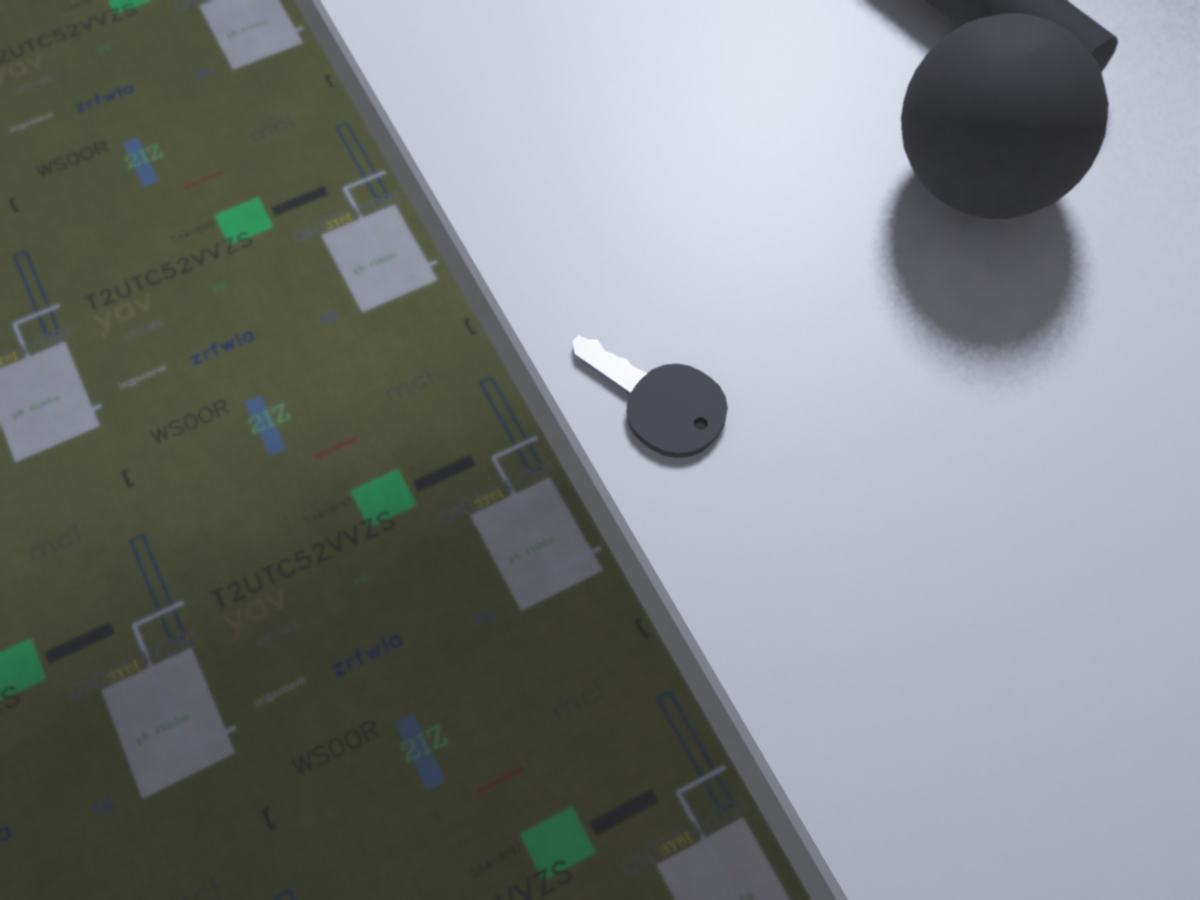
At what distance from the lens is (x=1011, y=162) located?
0.365 meters

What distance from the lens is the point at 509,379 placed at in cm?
136.4

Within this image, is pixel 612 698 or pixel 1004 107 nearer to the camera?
pixel 1004 107

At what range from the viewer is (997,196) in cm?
37.4

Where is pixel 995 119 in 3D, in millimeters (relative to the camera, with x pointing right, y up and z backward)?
(105, 88, -361)

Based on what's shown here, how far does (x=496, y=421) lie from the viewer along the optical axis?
1343mm

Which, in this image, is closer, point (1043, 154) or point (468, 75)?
point (1043, 154)

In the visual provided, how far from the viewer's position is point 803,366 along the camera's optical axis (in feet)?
1.257

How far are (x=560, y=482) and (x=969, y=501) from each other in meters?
0.959

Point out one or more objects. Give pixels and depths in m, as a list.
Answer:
- key [662,401]: 0.374 m

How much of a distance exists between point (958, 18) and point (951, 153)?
8.1cm

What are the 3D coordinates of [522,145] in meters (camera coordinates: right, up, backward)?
(-0.024, 0.094, -0.418)

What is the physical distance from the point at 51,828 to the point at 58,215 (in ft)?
2.143

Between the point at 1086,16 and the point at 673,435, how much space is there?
18.5cm

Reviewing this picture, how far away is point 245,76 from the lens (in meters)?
1.538

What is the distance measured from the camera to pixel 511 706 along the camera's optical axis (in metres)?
1.215

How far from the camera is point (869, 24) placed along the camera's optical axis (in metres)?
0.440

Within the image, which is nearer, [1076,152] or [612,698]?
[1076,152]
